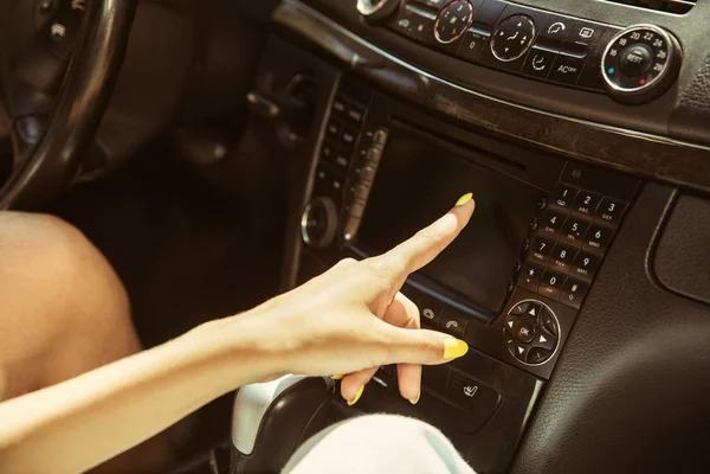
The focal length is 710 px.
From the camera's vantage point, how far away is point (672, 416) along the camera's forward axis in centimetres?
62

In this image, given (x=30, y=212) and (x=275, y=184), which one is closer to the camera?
(x=30, y=212)

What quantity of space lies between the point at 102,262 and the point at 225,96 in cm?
33

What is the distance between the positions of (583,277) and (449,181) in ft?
0.54

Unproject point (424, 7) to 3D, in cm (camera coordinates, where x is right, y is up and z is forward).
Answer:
(7, 22, 70)

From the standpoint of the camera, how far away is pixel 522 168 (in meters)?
0.66

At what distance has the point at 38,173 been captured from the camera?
2.55 ft

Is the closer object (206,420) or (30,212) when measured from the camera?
(30,212)

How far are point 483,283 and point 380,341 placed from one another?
22 cm

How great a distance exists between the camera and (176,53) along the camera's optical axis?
37.4 inches

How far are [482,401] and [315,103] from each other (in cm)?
41

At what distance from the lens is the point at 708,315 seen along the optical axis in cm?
59

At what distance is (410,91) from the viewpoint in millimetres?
706

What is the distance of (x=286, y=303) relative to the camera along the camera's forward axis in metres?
0.52

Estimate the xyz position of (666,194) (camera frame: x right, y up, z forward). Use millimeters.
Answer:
(258, 35, 589)

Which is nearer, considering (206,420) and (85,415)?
(85,415)

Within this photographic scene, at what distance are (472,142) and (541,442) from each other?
0.97 feet

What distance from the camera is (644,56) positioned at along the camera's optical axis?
579 mm

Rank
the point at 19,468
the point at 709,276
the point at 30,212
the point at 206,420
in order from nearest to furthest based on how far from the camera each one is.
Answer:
the point at 19,468 < the point at 709,276 < the point at 30,212 < the point at 206,420

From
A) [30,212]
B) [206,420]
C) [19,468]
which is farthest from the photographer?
[206,420]

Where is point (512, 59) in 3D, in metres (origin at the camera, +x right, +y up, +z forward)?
(0.14, 0.16, 0.64)

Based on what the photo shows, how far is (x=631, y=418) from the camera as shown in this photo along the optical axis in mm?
642

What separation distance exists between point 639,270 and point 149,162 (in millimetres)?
829
